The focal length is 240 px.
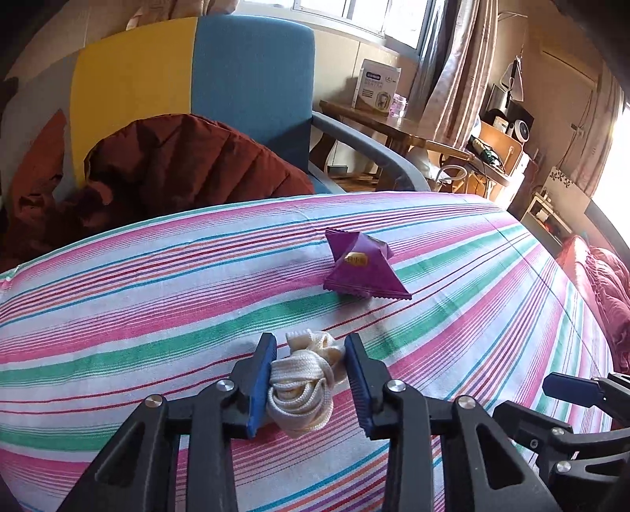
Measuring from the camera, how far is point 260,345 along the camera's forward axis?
10.6cm

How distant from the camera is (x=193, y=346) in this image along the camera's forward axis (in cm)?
12.0

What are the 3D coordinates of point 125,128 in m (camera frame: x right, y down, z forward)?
(-0.258, -0.206, 0.218)

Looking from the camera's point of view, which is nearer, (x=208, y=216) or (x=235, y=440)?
(x=235, y=440)

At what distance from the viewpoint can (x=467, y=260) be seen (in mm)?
228

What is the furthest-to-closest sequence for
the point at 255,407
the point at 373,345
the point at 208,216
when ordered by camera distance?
the point at 208,216 → the point at 373,345 → the point at 255,407

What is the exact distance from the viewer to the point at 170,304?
0.133 m

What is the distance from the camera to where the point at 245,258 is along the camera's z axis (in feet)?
0.560

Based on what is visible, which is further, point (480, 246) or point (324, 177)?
point (324, 177)

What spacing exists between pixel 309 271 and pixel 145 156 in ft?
0.975

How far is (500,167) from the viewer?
3.874ft

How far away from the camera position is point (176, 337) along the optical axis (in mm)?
120

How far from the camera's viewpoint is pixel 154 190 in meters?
0.281

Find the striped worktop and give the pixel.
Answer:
(158, 307)

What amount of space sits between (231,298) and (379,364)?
9.8cm

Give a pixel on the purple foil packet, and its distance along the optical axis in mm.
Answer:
(365, 271), 144 mm

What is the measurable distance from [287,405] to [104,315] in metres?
0.130

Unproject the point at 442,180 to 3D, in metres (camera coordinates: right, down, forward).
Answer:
(0.536, -0.381, 0.818)

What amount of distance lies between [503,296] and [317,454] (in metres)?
0.241
